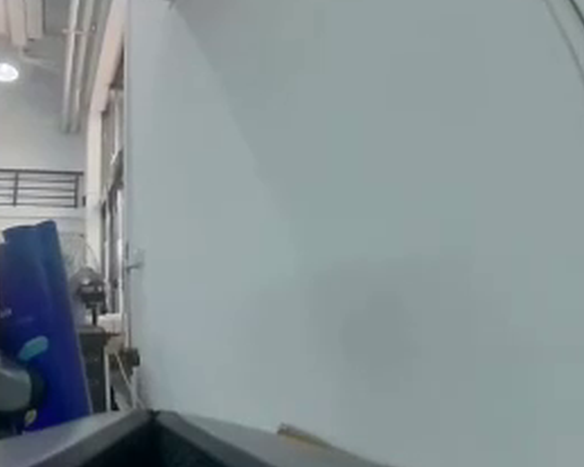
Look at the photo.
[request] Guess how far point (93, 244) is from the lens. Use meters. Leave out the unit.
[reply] 4.736
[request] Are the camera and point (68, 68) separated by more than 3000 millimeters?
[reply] yes
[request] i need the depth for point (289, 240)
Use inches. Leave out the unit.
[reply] 30.0
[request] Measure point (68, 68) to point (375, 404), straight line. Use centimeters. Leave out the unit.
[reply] 585.7
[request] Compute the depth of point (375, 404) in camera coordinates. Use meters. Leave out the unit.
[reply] 0.545
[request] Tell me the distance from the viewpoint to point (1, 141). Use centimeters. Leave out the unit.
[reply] 431.2
